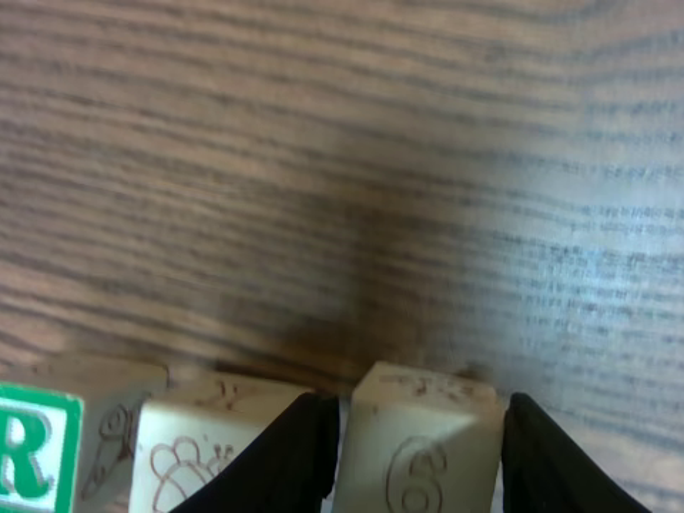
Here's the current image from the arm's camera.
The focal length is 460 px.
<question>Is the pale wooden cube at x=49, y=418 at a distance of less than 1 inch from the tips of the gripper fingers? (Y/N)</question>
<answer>N</answer>
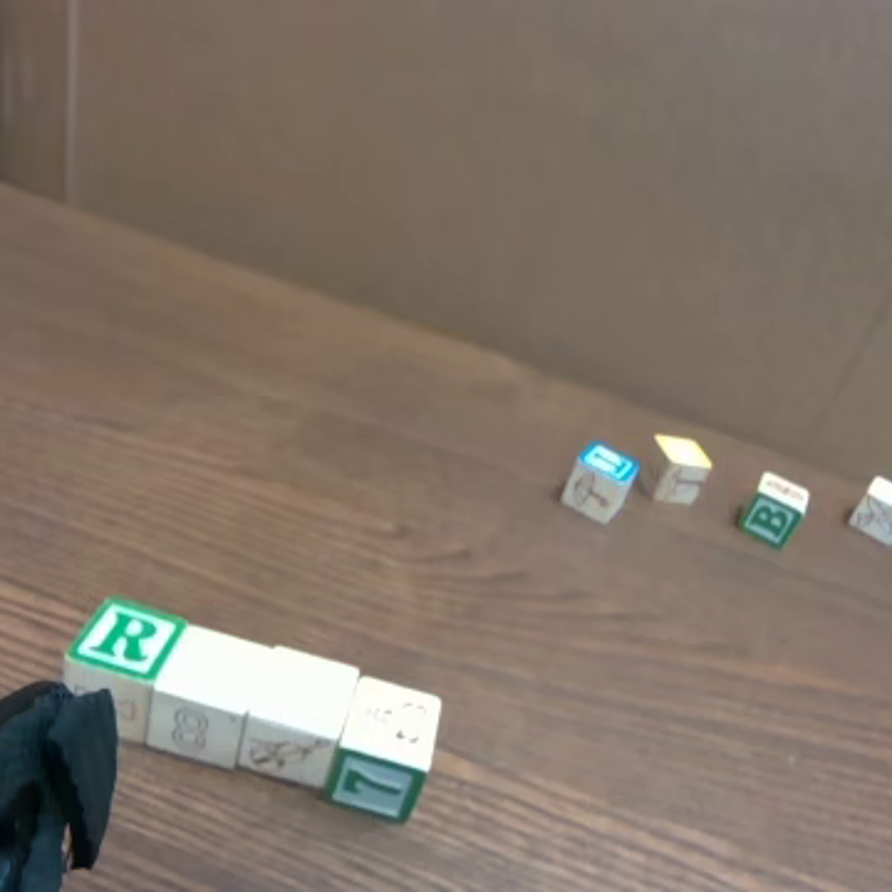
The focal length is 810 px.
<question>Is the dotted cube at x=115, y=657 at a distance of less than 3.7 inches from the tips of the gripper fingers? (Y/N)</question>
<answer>N</answer>
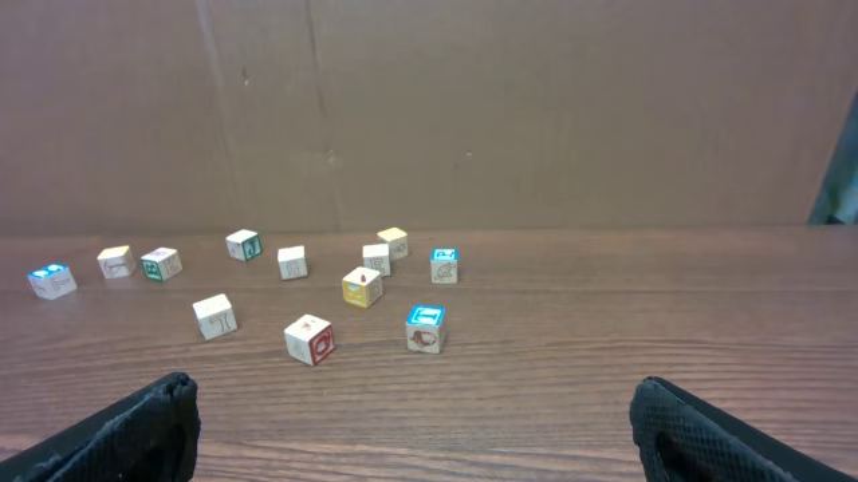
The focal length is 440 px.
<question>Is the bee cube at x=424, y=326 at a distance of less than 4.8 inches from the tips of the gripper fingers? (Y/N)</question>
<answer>N</answer>
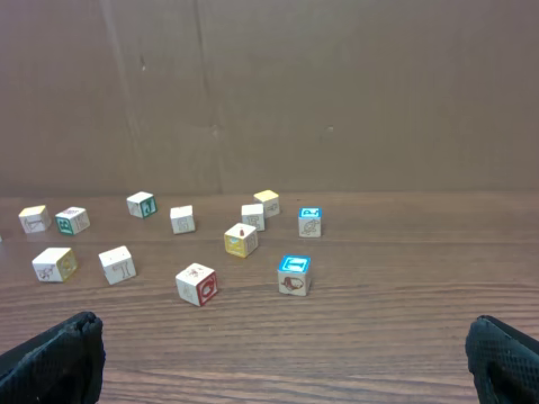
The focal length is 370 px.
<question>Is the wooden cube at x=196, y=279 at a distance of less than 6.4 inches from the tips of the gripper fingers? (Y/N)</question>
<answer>N</answer>
